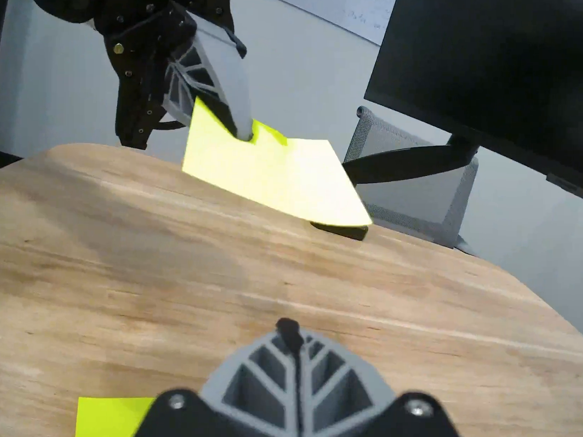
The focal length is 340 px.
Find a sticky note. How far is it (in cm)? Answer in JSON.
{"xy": [295, 176], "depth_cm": 15.0}
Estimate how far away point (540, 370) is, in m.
0.409
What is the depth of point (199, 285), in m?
0.314
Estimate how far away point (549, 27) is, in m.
0.297
